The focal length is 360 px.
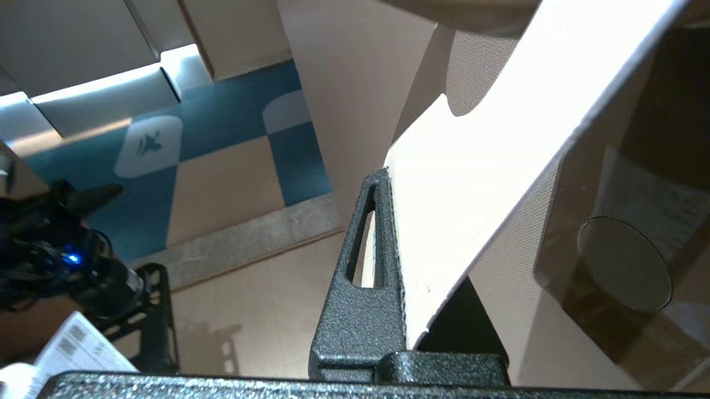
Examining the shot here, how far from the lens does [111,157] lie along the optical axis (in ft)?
7.536

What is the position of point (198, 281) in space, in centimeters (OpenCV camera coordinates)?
(-59.6, 30.3, 136.0)

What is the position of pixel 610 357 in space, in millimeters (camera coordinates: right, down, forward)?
(106, 65, 148)

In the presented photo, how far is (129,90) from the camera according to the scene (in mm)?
2563

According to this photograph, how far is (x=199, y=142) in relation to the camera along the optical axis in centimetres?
221.9

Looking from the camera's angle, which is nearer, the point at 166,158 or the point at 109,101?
the point at 166,158

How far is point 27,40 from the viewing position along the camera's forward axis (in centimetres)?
218.3

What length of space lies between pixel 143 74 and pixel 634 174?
3.047m

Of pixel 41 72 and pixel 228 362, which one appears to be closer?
pixel 228 362

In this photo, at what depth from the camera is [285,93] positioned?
98.53 inches

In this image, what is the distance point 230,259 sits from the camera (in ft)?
4.623

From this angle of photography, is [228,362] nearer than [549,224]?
No

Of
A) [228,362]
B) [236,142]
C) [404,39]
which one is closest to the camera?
[404,39]

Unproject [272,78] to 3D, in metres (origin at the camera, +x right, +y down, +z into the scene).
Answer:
(-0.639, -0.950, 2.755)

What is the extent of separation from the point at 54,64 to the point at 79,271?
2517mm

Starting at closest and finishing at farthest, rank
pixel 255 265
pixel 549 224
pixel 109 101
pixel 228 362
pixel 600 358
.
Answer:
pixel 549 224
pixel 600 358
pixel 228 362
pixel 255 265
pixel 109 101

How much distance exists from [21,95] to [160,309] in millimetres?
2737

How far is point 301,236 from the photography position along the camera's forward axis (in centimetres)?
142.8

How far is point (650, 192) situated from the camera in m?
0.105

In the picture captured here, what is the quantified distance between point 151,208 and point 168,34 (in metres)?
1.488

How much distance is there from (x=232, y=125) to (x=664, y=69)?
2423 mm

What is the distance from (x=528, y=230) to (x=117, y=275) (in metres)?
0.644

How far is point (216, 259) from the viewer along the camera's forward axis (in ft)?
4.668
